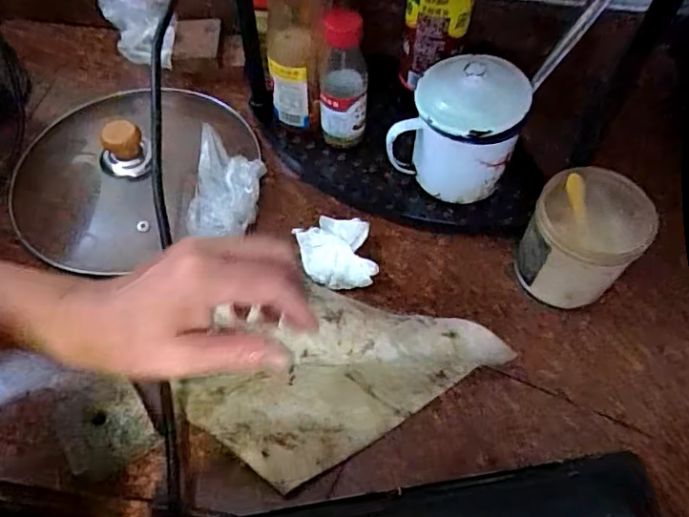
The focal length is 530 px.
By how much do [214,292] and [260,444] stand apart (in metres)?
0.170

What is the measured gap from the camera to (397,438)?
399mm

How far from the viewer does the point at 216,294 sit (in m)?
0.265

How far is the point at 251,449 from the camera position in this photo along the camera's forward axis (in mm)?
382

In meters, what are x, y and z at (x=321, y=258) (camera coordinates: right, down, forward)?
(-0.021, 0.000, 0.473)

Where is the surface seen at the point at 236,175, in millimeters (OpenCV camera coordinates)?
(-103, -79, 507)

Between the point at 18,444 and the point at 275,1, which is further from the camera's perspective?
the point at 275,1

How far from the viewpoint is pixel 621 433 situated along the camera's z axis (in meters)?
0.402

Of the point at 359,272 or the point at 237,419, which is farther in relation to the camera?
the point at 359,272

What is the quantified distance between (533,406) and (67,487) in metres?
0.351

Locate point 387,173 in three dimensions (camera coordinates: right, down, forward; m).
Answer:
(0.045, -0.088, 0.547)

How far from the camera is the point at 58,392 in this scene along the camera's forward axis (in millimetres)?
414

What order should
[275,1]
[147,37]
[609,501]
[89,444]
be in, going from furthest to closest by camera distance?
[147,37] > [275,1] > [89,444] > [609,501]

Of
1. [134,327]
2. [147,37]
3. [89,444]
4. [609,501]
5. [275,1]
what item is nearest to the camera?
[134,327]

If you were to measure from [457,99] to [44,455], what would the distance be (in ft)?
1.402

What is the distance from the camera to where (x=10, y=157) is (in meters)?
0.558

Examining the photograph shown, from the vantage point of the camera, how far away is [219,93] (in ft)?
2.040

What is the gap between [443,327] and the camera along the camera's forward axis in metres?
0.405

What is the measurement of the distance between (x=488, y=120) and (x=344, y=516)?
1.055ft

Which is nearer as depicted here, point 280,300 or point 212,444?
point 280,300

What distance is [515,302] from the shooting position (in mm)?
465

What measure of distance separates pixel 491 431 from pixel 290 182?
303 millimetres
